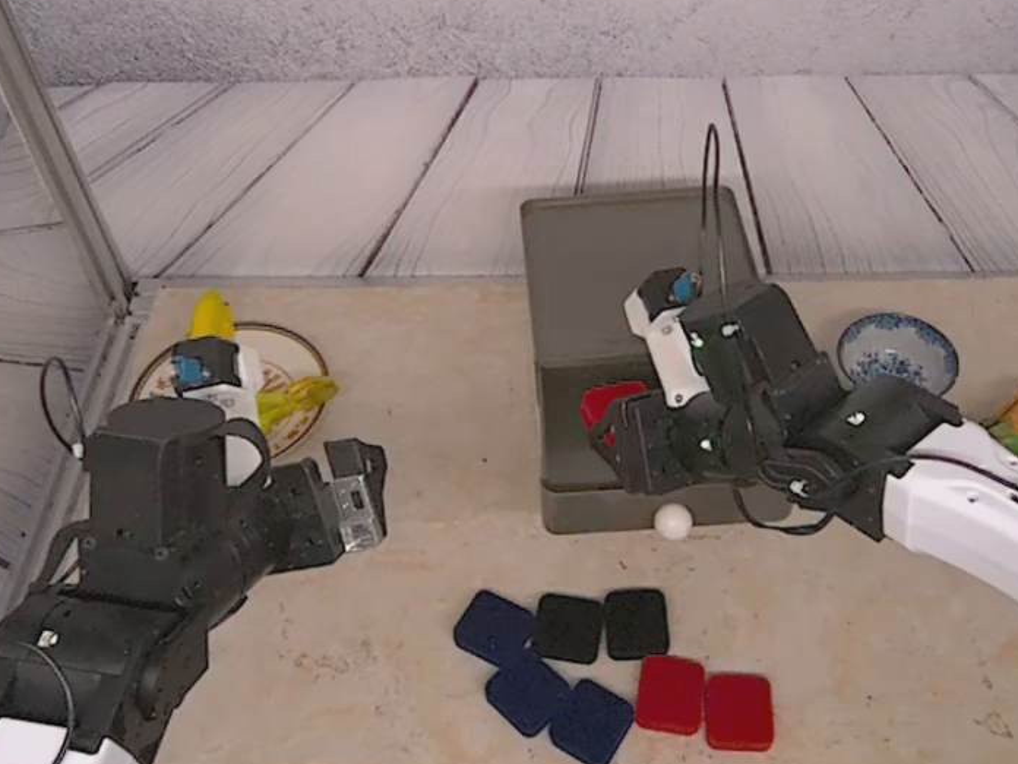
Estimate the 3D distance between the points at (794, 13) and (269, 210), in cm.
58.7
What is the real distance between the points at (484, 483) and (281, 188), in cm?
39.1
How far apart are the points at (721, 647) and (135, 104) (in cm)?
76.8
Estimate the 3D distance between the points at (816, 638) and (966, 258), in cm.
52.4
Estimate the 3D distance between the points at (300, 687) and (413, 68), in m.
0.581
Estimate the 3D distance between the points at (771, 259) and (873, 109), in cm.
21.4
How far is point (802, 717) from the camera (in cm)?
91.2
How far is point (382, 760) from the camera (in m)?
0.895
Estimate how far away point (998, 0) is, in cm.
102.0
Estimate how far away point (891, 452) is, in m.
0.581
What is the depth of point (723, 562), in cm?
101.1
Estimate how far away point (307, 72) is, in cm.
107.8
